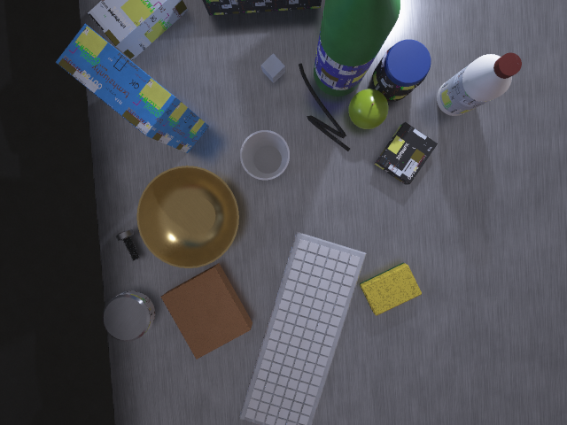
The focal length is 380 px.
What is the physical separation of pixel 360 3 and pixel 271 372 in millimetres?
593

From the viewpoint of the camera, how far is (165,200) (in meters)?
0.673

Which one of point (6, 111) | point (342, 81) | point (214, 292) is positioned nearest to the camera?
point (342, 81)

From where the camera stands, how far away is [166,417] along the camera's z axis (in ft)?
2.318

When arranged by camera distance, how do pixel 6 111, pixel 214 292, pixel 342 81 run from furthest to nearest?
pixel 6 111 → pixel 214 292 → pixel 342 81

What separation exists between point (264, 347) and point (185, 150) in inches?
14.93

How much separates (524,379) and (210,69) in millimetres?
799

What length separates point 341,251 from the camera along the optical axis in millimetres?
673

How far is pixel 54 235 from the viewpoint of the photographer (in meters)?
0.935

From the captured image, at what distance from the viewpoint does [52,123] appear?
958mm

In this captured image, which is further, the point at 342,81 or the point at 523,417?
the point at 523,417

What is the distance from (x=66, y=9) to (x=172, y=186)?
769 millimetres

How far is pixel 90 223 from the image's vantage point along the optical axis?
1.107 meters

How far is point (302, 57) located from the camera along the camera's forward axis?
2.211 ft

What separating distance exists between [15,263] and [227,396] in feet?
1.727

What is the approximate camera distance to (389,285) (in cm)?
66.3

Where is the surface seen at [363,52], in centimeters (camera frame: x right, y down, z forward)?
(10.0, -20.0, 47.2)

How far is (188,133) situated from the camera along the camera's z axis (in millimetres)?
615

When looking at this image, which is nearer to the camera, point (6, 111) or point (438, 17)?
point (438, 17)

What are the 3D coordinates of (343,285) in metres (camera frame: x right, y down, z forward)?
(0.106, 0.130, 0.673)

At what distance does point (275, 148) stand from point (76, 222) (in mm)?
672

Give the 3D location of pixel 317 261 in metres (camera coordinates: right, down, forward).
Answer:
(0.061, 0.087, 0.671)

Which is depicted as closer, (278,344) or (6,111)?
(278,344)
